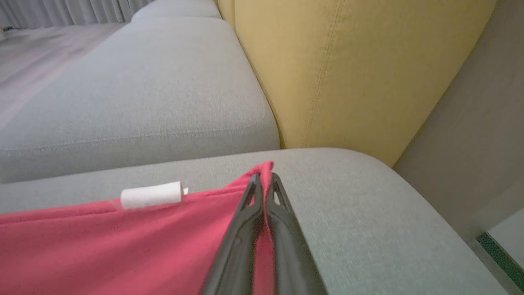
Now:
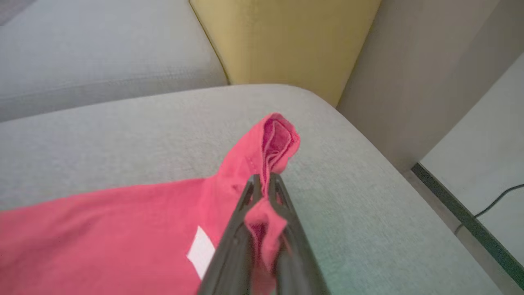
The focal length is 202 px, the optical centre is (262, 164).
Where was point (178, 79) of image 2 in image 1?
[232, 135]
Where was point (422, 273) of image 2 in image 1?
out of view
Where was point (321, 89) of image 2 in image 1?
[383, 153]
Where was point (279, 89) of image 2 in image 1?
[345, 162]
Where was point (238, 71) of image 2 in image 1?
[294, 129]
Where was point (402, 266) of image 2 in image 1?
out of view
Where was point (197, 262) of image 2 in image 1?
out of view
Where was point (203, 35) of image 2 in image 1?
[257, 85]
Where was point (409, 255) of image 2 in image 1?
out of view
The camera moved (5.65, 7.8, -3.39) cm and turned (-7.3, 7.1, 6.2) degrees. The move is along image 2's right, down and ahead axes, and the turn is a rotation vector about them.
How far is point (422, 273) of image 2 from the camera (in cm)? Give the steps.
Match in image 1: out of view, so can't triangulate
Depth by eye ≈ 16.0 cm
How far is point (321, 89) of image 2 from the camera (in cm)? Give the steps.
Match in image 1: (383, 153)
Lens distortion: small
Corrected for the turn = (383, 153) rotated by (7.3, -7.1, -6.2) degrees = (350, 117)
Disparity in x = 350 - 321 = 29 px
Pixels from centre = 350 - 262 = 88 px
Depth = (focal length · move right - pixels from centre · move ahead) / disparity = (202 · 5.65 - 88 · (-3.39)) / 29 = (1141.3 - (-298.32)) / 29 = 1439.62 / 29 = 49.6 cm
